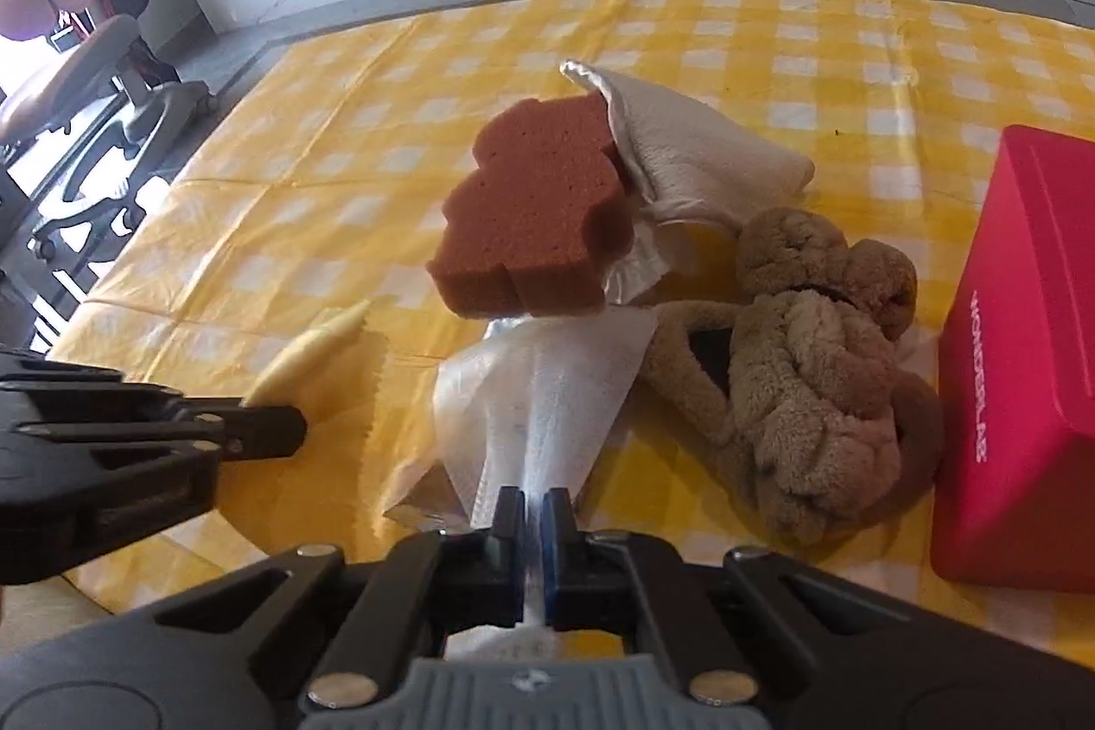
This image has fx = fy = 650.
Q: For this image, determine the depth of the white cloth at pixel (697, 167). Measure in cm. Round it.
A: It's roughly 26 cm from the lens.
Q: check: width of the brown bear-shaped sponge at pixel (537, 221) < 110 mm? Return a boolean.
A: true
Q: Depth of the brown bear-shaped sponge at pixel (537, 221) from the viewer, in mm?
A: Maybe 248 mm.
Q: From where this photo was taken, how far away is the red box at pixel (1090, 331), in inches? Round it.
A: Maybe 5 in.
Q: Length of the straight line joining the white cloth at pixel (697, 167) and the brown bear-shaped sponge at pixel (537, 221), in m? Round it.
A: roughly 0.07 m
